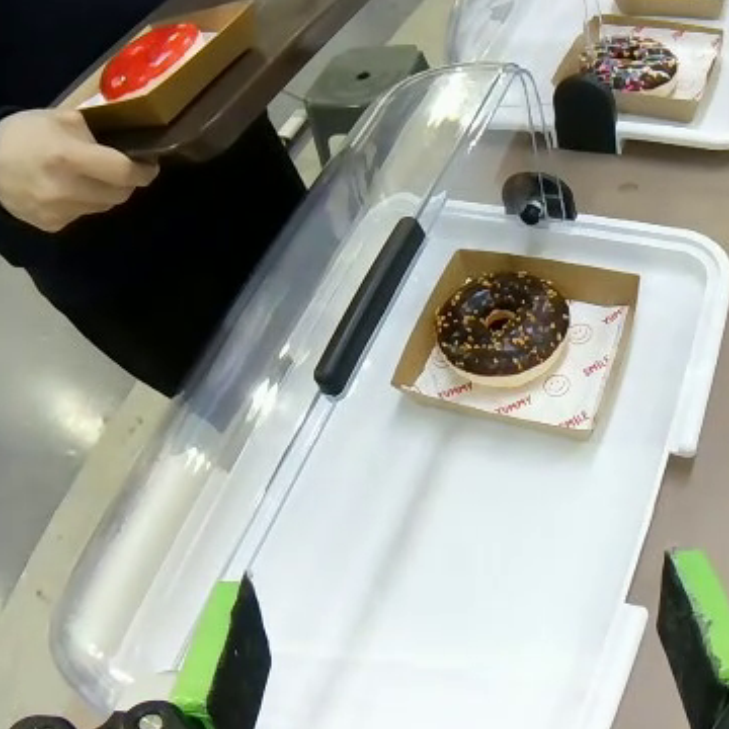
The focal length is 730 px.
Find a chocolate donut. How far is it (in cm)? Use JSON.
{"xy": [505, 322], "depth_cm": 49.7}
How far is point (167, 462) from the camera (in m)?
0.326
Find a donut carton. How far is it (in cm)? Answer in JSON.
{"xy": [568, 399], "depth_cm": 48.0}
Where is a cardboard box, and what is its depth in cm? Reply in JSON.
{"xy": [594, 286], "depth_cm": 51.4}
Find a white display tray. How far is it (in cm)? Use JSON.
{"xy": [440, 555], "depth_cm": 44.1}
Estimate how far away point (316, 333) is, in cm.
33.4
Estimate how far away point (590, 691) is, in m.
0.362
